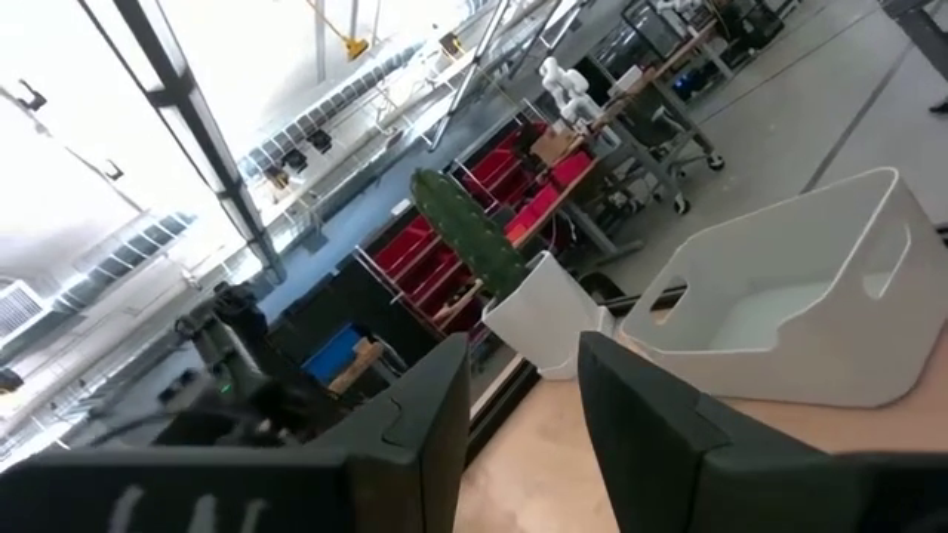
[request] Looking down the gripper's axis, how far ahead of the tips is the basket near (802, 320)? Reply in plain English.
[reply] Projected onto the approach axis, the distance from the fingertips to the basket comes to 136 millimeters.
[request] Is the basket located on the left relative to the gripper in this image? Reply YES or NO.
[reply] NO.
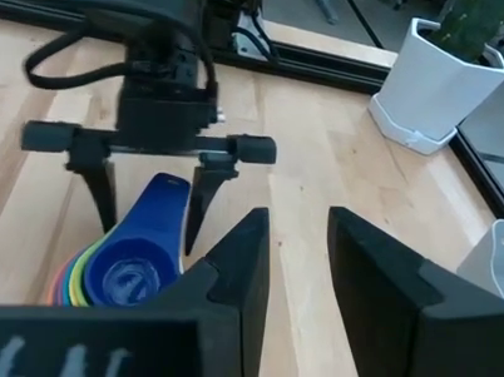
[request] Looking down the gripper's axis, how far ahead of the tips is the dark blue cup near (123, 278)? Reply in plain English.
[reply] Projected onto the approach axis, the distance from the fingertips to the dark blue cup near (123, 278) comes to 105 millimeters.
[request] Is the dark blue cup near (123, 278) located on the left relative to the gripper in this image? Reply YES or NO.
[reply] YES.
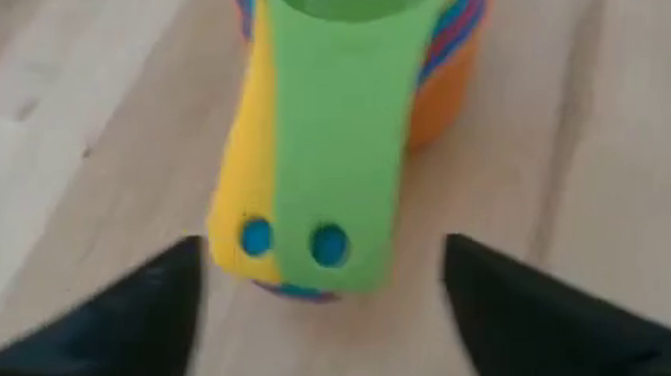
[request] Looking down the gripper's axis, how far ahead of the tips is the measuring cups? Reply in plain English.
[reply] Projected onto the approach axis, the distance from the fingertips to the measuring cups comes to 57 millimeters.
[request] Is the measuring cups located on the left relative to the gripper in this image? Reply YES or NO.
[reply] NO.
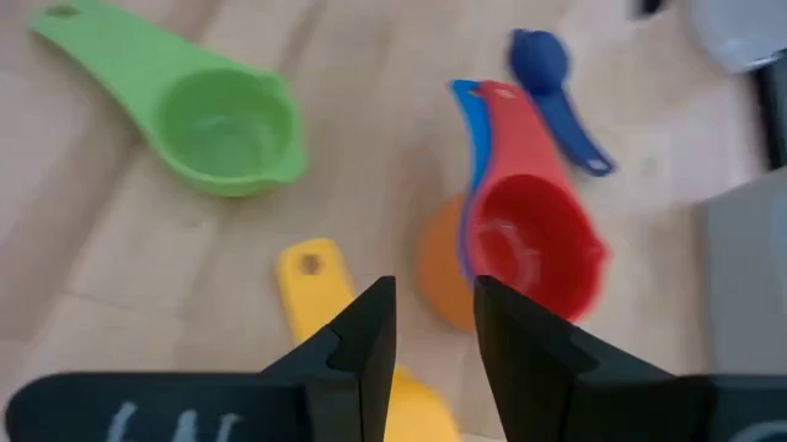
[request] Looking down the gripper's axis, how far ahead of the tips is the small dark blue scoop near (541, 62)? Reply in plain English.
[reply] Projected onto the approach axis, the distance from the fingertips to the small dark blue scoop near (541, 62) comes to 219 millimeters.
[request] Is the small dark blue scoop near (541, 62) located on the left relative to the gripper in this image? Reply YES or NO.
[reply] NO.
